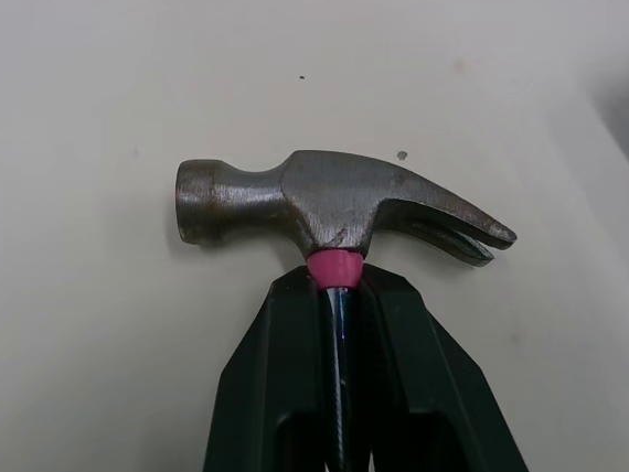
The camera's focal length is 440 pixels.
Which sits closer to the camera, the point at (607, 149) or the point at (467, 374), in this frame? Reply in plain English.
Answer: That would be the point at (467, 374).
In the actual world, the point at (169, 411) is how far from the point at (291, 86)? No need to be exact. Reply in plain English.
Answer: Roughly 10 cm in a straight line.
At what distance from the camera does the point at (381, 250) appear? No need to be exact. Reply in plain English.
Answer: That's 11 cm.
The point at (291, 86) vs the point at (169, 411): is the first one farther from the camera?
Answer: Yes
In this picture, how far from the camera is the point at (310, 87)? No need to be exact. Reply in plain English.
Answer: It's roughly 14 cm from the lens.
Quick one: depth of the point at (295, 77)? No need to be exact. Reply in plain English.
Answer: 14 cm from the camera.
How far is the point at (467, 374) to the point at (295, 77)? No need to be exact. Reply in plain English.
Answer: Close to 11 cm.
